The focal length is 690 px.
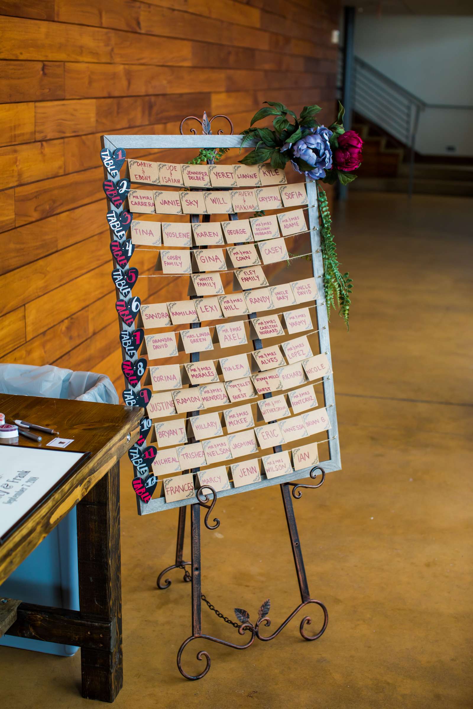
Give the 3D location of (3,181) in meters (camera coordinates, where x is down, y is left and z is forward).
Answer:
(-0.52, 0.70, 2.07)

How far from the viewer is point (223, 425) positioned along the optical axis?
1794mm

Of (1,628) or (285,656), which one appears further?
(285,656)

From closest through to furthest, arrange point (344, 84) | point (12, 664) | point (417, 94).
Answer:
point (12, 664), point (344, 84), point (417, 94)

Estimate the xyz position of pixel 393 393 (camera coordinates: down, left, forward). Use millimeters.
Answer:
(206, -824, 3637)

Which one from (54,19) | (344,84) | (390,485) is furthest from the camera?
(344,84)

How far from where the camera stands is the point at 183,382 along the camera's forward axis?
173 centimetres

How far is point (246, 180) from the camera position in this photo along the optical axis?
5.70 ft

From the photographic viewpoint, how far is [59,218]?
247cm

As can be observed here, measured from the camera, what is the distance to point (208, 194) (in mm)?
1709

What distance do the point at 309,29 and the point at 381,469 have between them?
16.9 ft

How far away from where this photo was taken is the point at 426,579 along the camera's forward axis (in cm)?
219

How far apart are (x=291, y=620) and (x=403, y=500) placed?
832 millimetres

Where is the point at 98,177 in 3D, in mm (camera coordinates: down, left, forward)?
(-710, 551, 2768)

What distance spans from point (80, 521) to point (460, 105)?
12041 mm

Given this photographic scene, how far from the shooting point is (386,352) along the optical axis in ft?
13.9

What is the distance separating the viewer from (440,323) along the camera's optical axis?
4750 mm

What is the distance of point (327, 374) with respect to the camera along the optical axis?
1875 millimetres

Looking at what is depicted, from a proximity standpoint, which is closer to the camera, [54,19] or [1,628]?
[1,628]

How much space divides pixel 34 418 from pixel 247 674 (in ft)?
2.93

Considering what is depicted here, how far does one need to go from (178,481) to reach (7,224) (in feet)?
3.23

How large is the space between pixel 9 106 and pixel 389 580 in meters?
1.87

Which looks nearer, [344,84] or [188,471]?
[188,471]
